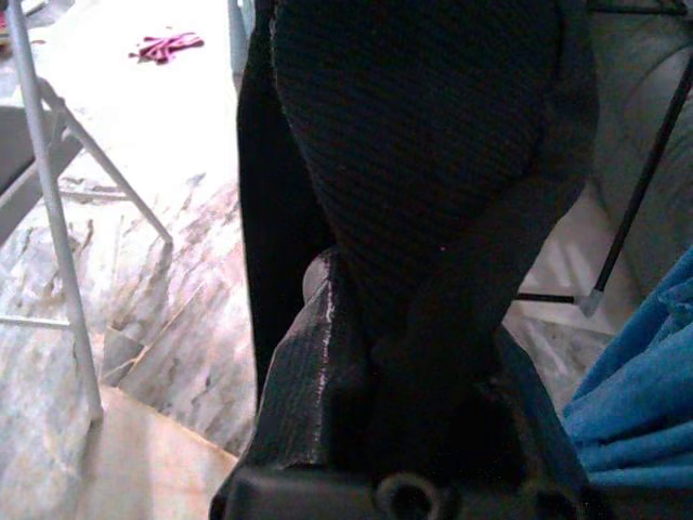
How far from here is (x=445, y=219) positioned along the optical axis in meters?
0.061

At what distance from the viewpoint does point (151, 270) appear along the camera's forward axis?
3.251ft

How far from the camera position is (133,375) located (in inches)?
33.25

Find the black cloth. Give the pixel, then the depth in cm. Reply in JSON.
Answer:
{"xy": [432, 195], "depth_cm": 6.0}

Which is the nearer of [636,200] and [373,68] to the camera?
[373,68]

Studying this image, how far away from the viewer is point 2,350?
870 mm

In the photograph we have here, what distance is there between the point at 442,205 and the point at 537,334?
0.943m

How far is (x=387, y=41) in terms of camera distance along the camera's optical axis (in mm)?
61

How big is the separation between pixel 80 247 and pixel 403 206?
1156 millimetres

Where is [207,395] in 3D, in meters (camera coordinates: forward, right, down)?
(0.824, -0.264, 0.267)

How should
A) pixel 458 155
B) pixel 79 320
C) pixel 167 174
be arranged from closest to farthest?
1. pixel 458 155
2. pixel 79 320
3. pixel 167 174

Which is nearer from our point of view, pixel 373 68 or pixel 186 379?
pixel 373 68

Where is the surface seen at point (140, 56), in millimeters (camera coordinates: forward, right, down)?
(1535, -729, -696)

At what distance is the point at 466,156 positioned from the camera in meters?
0.061

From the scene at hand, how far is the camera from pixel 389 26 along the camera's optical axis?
61 mm

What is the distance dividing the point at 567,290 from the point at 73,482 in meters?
1.025

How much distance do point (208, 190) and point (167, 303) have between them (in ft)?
1.137

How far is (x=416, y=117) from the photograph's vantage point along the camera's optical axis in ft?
0.199
